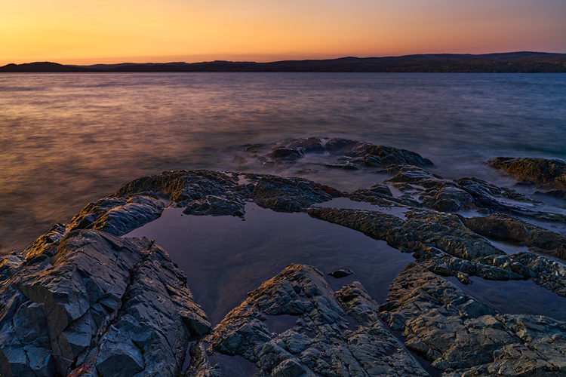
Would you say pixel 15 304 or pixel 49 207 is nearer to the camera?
pixel 15 304

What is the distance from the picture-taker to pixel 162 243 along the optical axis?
23.1 ft

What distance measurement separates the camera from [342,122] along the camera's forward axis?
85.9ft

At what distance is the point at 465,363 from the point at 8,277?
706cm

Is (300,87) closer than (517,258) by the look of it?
No

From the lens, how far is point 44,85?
74.2 m

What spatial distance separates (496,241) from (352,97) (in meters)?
39.5

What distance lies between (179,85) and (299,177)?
69.0 meters

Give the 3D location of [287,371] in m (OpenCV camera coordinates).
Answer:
(0.05, 2.12, 3.60)

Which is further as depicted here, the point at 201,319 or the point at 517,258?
the point at 517,258

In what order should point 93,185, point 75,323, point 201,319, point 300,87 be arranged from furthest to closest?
point 300,87, point 93,185, point 201,319, point 75,323

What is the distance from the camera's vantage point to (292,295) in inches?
194

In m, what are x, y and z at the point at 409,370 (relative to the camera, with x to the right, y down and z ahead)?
(1.54, 2.22, 3.77)

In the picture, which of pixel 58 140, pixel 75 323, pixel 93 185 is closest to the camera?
pixel 75 323

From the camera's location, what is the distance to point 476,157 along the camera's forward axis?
1611 cm

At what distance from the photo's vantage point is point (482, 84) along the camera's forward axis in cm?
6938

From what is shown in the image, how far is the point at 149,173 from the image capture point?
45.5ft

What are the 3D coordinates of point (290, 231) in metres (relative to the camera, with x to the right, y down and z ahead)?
(0.20, 1.07, 7.66)

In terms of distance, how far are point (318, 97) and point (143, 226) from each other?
132 ft

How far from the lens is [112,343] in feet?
11.9

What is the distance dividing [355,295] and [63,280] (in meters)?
4.18

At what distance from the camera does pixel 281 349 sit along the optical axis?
12.9ft

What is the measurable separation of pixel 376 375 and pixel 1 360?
418 centimetres
